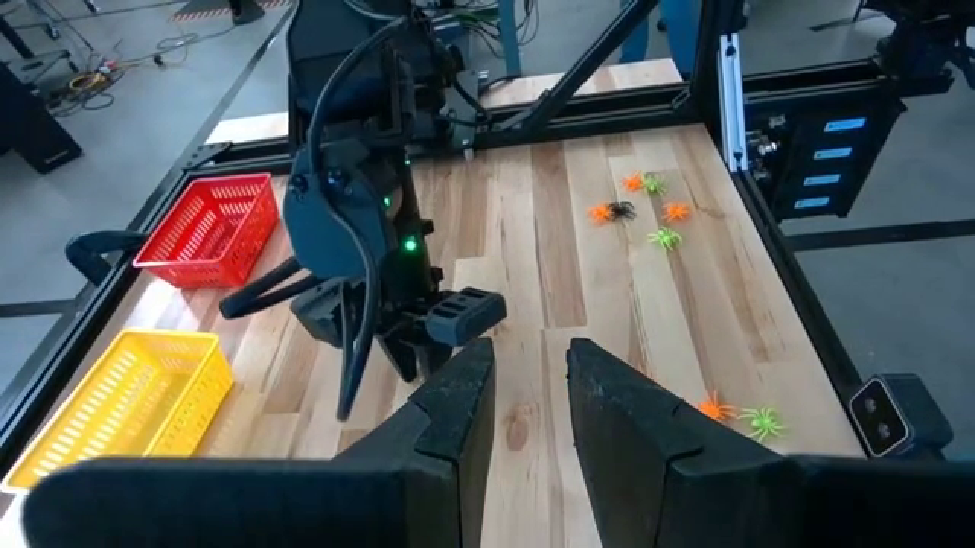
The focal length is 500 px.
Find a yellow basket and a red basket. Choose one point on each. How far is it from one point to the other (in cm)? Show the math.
Yellow basket: at (137, 411), depth ≈ 46.8 cm
Red basket: at (174, 258), depth ≈ 58.9 cm
Offset across the image ≈ 15.8 cm
Depth offset = 58.9 - 46.8 = 12.1 cm
Distance = √(offset across the image² + depth offset²) = √(15.8² + 12.1²) = 19.9 cm
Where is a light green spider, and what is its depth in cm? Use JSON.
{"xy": [764, 417], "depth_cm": 37.8}
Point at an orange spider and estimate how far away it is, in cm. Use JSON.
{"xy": [675, 210], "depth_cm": 54.2}
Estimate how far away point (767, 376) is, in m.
0.401
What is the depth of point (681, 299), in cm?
46.5
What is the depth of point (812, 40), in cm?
238.8
